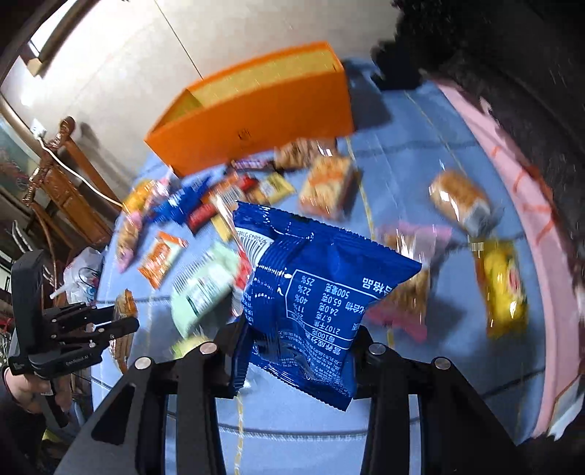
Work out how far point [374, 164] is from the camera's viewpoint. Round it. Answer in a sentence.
The depth at point [374, 164] is 11 in.
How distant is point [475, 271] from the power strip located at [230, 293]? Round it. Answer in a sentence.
I can't see the power strip here.
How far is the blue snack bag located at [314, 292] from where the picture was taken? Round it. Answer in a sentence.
Along the camera's viewing axis, the blue snack bag located at [314, 292] is 3 in out.
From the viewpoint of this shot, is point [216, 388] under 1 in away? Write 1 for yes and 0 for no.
0
